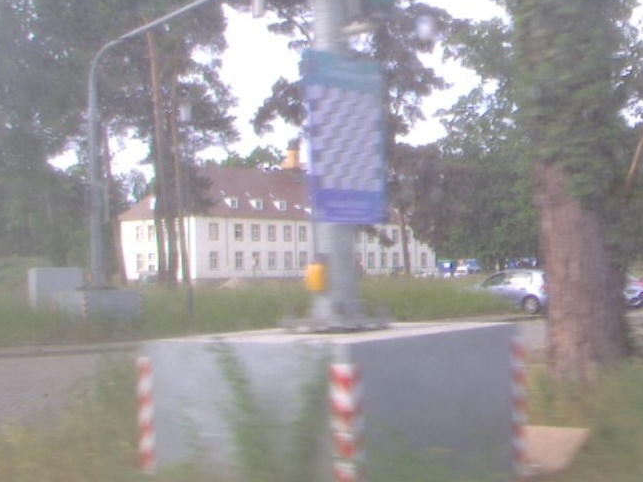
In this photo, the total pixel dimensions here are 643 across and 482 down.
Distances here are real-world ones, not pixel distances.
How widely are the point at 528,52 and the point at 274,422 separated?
4.37 m

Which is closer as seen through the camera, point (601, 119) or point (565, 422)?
point (565, 422)

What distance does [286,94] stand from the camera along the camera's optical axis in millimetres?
40232

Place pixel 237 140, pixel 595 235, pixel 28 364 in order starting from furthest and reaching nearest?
pixel 237 140 → pixel 28 364 → pixel 595 235

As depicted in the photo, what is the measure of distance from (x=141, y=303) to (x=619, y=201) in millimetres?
18178

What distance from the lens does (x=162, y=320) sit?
24.5 meters

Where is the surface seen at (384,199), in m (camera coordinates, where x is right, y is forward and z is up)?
(0.35, 5.45, 0.22)

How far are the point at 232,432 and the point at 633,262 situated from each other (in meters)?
4.32

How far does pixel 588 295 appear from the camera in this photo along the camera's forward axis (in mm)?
7486

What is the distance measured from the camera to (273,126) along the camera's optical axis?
41628 mm

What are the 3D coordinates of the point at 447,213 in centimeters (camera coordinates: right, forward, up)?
(453, 3541, 95)

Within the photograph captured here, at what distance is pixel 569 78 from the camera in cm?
747

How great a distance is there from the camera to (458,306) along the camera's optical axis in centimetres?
2958

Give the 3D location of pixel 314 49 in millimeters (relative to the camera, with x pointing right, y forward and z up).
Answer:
(-19, 5236, 947)

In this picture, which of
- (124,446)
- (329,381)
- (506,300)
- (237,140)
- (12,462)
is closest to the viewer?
(329,381)

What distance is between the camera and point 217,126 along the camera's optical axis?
76.9m

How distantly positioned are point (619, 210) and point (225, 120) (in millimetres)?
69498

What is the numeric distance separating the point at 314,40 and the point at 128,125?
65.3 m

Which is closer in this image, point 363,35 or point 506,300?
point 363,35

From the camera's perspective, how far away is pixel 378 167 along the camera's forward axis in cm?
542

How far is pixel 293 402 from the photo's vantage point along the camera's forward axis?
449 centimetres

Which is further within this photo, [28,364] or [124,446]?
[28,364]

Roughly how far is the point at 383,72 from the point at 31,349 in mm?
17822
